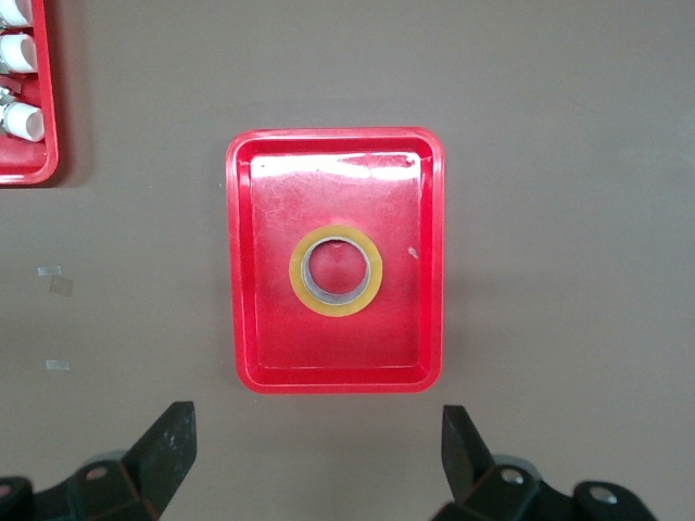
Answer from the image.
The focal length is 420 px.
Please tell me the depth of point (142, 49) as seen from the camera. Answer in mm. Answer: about 524 millimetres
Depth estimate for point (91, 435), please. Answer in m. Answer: about 0.589 metres
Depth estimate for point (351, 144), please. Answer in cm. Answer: about 51.8 centimetres
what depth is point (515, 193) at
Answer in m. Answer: about 0.537 metres
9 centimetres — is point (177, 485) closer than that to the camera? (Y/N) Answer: N
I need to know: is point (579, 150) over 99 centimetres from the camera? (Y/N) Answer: N
